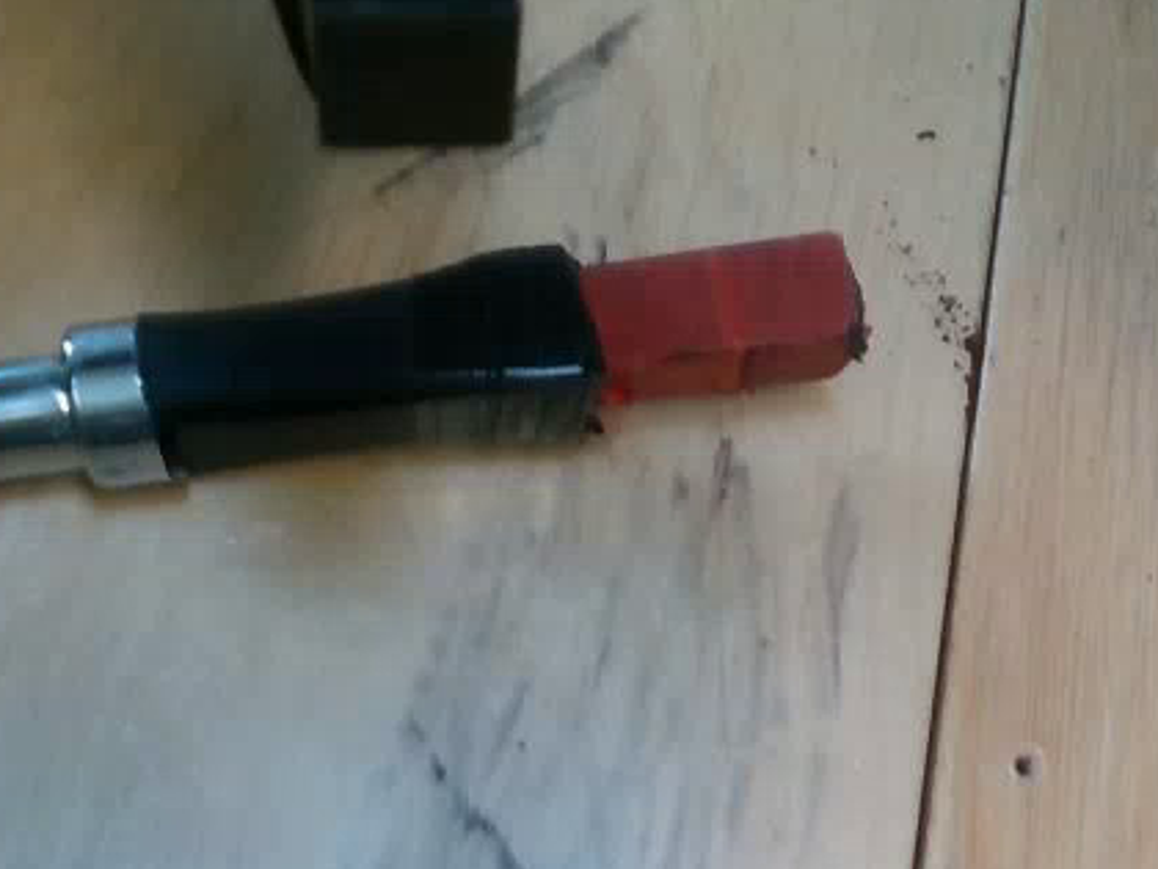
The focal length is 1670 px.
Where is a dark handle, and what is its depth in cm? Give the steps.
Pixel: (478, 348)
Edges: (144, 389), (596, 338)
Size in the image = √((596 - 144)² + (389 - 338)²) = 455 px
Physical size ≈ 7.2 cm
Depth = focal length × physical size / size in the image = 1670 × 7.2 / 455 = 26.4 cm
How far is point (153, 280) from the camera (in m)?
0.292
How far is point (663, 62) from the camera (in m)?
0.327
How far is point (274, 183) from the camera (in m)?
0.303
